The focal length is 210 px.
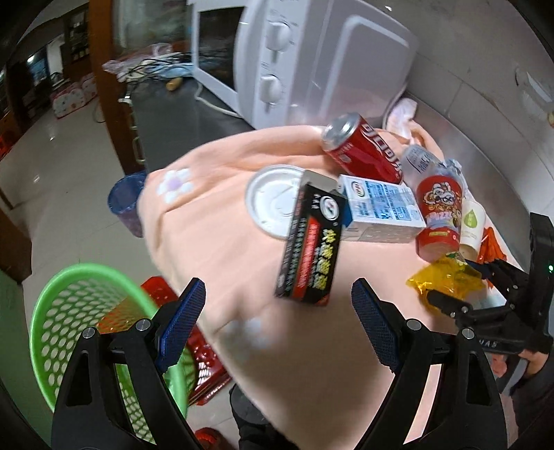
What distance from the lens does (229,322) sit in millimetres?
165

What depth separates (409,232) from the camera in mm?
217

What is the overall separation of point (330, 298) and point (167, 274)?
0.199 metres

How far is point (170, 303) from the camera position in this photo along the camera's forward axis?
0.276 feet

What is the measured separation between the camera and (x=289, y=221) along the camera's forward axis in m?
0.223

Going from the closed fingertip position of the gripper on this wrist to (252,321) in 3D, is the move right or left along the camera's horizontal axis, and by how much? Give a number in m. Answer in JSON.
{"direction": "left", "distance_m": 0.022}

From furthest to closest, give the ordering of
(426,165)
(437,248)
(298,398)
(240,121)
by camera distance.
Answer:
1. (240,121)
2. (426,165)
3. (437,248)
4. (298,398)

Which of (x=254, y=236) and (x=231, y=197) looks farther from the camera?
(x=231, y=197)

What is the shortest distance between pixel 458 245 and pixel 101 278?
44.2 centimetres

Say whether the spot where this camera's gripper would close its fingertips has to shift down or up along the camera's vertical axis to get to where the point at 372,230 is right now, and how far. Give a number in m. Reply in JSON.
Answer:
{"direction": "up", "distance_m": 0.028}

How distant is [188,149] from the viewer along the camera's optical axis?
290 millimetres

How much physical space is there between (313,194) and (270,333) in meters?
0.132

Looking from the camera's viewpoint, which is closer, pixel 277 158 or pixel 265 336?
pixel 265 336

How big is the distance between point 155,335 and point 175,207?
17.7cm

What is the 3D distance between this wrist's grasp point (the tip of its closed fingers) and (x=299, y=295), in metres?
0.045

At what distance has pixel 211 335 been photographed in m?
0.169

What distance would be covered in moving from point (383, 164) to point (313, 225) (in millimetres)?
128

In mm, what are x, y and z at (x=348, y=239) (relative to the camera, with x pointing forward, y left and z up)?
(226, -76, -17)

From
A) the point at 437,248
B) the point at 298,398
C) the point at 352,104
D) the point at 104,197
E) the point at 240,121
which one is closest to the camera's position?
the point at 298,398

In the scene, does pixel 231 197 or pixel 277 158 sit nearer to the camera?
pixel 231 197

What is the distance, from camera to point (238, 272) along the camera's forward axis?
189 millimetres

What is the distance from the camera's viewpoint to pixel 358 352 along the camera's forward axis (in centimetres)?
16.1

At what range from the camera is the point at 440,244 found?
0.639 feet

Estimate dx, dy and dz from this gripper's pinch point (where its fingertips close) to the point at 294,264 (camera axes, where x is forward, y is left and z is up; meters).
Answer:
(0.042, -0.013, 0.001)

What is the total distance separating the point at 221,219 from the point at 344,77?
9.49 inches

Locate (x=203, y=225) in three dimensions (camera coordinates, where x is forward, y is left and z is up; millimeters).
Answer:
(210, 78, -2)

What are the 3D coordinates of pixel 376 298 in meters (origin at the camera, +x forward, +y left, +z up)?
(0.091, -0.047, -0.036)
